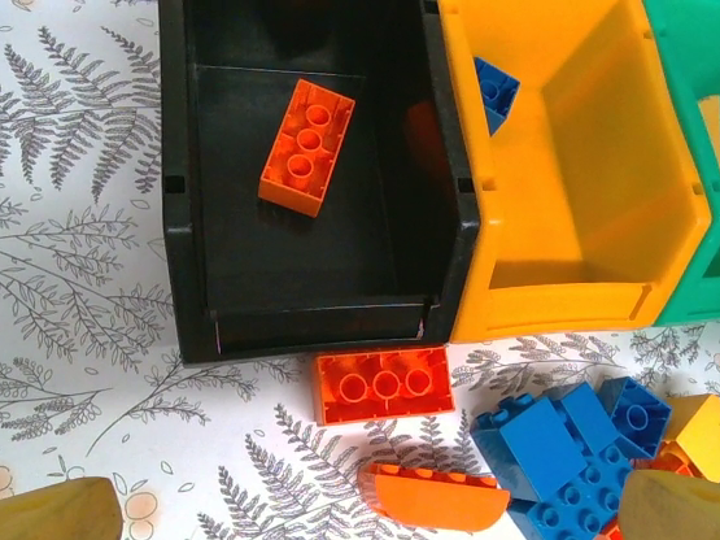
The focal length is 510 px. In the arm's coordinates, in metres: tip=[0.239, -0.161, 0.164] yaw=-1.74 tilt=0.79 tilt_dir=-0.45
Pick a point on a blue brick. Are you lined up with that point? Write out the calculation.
Blue brick: pixel (524, 441)
Where the gripper would land if lowered vertically: (278, 480)
Offset right in the picture ≈ 0.110 m
Offset up in the picture ≈ 0.017 m
Picture right, in the arm's axes = (cos(yaw), sin(yaw)) = (cos(-1.74), sin(-1.74)) = (-0.168, -0.986)
Picture up, in the arm's axes = (-sin(yaw), cos(yaw)) = (0.986, -0.168)
Move = offset right × picture right + offset up × picture up = 0.110 × (-0.168, -0.986) + 0.017 × (0.986, -0.168) = (-0.002, -0.111) m
Goal = tip + move = (0.239, -0.161) + (-0.002, -0.111) = (0.237, -0.272) m
Distance to move = √((-0.002)² + (-0.111)²) = 0.111 m
Lined up (within 0.02 m)? 0.111 ≥ 0.02, so no
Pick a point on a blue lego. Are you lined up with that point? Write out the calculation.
Blue lego: pixel (638, 416)
Where the gripper would land if lowered vertically: (278, 480)
Offset right in the picture ≈ 0.186 m
Offset up in the picture ≈ 0.031 m
Picture right, in the arm's axes = (cos(yaw), sin(yaw)) = (cos(-1.74), sin(-1.74)) = (-0.168, -0.986)
Picture up, in the arm's axes = (-sin(yaw), cos(yaw)) = (0.986, -0.168)
Move = offset right × picture right + offset up × picture up = 0.186 × (-0.168, -0.986) + 0.031 × (0.986, -0.168) = (-0.001, -0.189) m
Goal = tip + move = (0.239, -0.161) + (-0.001, -0.189) = (0.238, -0.350) m
Distance to move = √((-0.001)² + (-0.189)²) = 0.189 m
Lined up (within 0.02 m)? 0.189 ≥ 0.02, so no
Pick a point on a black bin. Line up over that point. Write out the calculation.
Black bin: pixel (270, 279)
Where the gripper would land if lowered vertically: (278, 480)
Offset right in the picture ≈ -0.008 m
Offset up in the picture ≈ 0.096 m
Picture right, in the arm's axes = (cos(yaw), sin(yaw)) = (cos(-1.74), sin(-1.74)) = (-0.168, -0.986)
Picture up, in the arm's axes = (-sin(yaw), cos(yaw)) = (0.986, -0.168)
Move = offset right × picture right + offset up × picture up = -0.008 × (-0.168, -0.986) + 0.096 × (0.986, -0.168) = (0.096, -0.008) m
Goal = tip + move = (0.239, -0.161) + (0.096, -0.008) = (0.335, -0.169) m
Distance to move = √(0.096² + (-0.008)²) = 0.096 m
Lined up before the move (within 0.02 m)? 0.096 ≥ 0.02, so no
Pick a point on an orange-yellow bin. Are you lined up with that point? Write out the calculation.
Orange-yellow bin: pixel (590, 195)
Where the gripper would land if lowered vertically: (278, 480)
Offset right in the picture ≈ 0.174 m
Offset up in the picture ≈ 0.158 m
Picture right, in the arm's axes = (cos(yaw), sin(yaw)) = (cos(-1.74), sin(-1.74)) = (-0.168, -0.986)
Picture up, in the arm's axes = (-sin(yaw), cos(yaw)) = (0.986, -0.168)
Move = offset right × picture right + offset up × picture up = 0.174 × (-0.168, -0.986) + 0.158 × (0.986, -0.168) = (0.127, -0.198) m
Goal = tip + move = (0.239, -0.161) + (0.127, -0.198) = (0.366, -0.359) m
Distance to move = √(0.127² + (-0.198)²) = 0.235 m
Lined up (within 0.02 m)? 0.235 ≥ 0.02, so no
